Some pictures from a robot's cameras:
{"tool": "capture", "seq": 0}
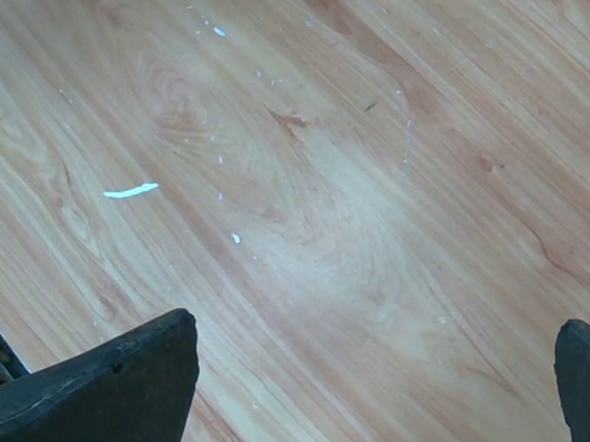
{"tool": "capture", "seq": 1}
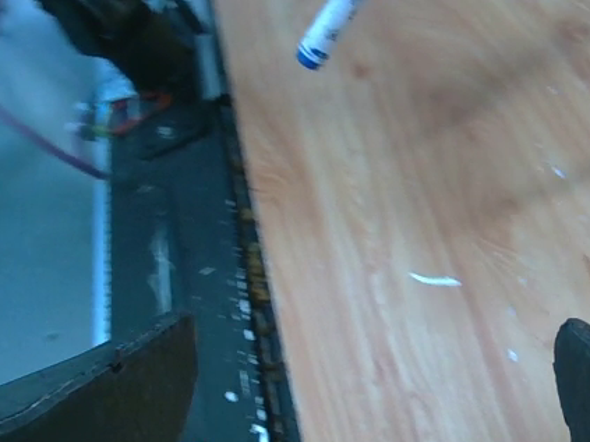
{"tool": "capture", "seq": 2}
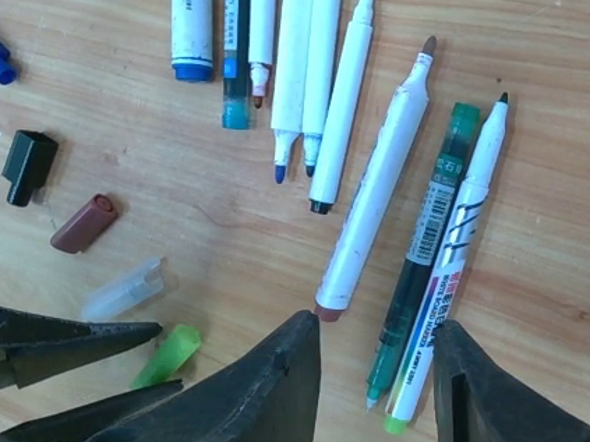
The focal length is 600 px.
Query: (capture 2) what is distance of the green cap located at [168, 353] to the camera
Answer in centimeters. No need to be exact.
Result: Looks like 26 cm.
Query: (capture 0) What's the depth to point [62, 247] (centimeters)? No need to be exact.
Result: About 37 cm from the camera.
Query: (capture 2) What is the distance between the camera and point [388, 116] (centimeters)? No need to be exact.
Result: Looks like 21 cm.
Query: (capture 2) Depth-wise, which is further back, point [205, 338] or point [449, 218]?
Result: Point [205, 338] is the farther one.
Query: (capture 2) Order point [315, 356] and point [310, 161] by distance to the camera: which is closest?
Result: That's point [315, 356].
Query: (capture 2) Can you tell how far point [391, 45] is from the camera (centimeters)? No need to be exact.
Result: I'd say 22 cm.
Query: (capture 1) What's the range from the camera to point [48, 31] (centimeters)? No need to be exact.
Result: Close to 78 cm.
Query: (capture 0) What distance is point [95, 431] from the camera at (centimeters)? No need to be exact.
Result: It's 10 cm away.
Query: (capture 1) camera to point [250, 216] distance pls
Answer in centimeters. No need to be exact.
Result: Roughly 48 cm.
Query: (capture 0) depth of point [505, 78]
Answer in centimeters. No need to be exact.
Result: Close to 31 cm.
